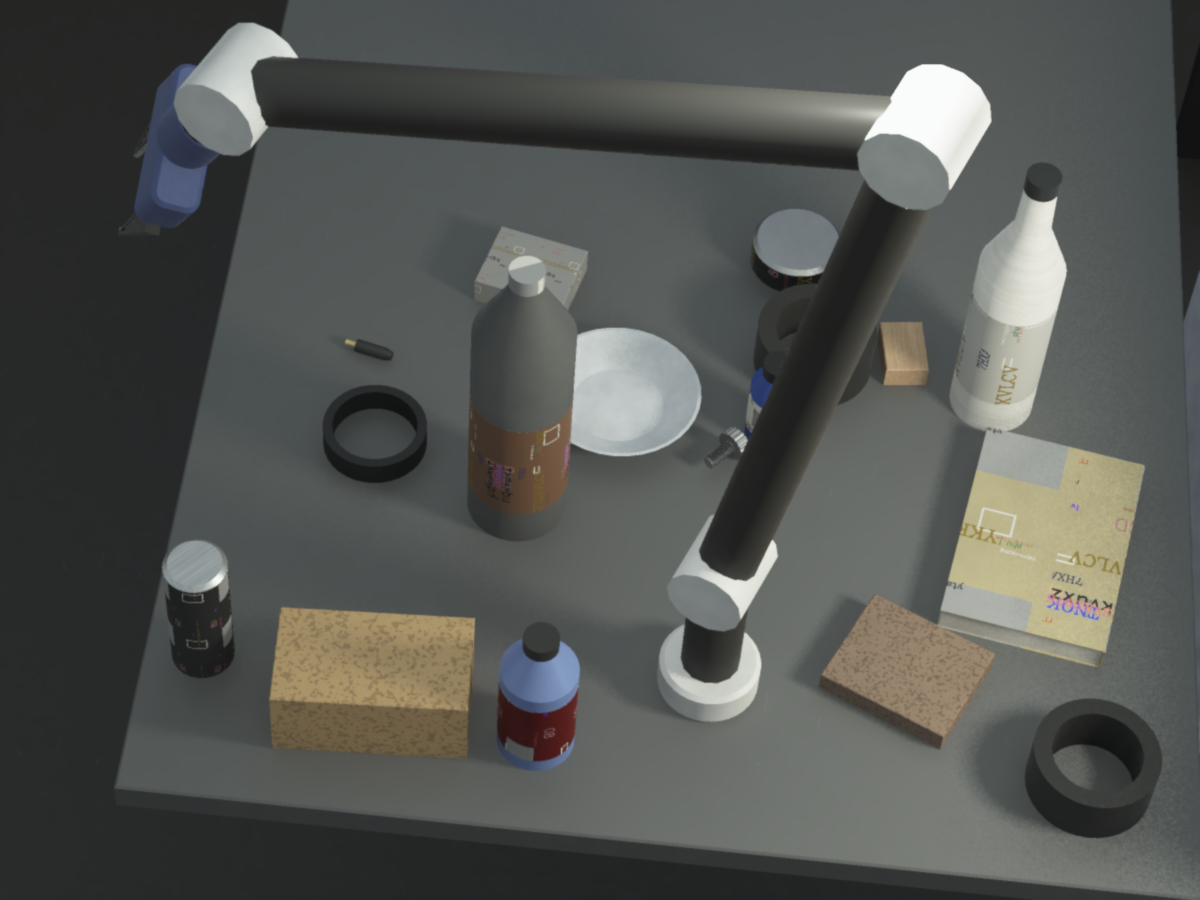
The depth of the can at (199, 608) is 8ft.
In camera coordinates, point (995, 369) has a depth of 9ft.
The depth of point (129, 484) is 12ft.
Point (379, 482) is at a depth of 9ft.
Measured from the camera, the block at (902, 353) is 9ft away.
Point (239, 198) and the block at (902, 353) sit about 5ft from each other.
Point (799, 226) and point (995, 369) are 1ft apart.
